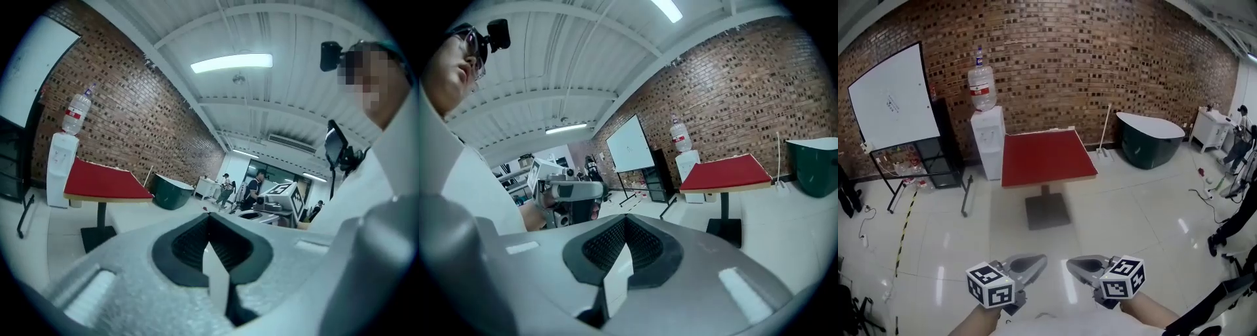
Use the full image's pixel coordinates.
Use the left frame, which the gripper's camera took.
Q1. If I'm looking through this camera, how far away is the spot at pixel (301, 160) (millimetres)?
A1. 3075 millimetres

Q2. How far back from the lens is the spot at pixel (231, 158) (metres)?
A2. 5.125 metres

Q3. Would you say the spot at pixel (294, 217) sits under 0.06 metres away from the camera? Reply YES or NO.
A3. NO

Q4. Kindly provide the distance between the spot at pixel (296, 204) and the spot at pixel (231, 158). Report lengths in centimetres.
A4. 509.7 centimetres

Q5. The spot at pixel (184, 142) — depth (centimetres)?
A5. 252.9 centimetres

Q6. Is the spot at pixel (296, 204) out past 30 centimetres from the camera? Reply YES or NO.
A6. NO

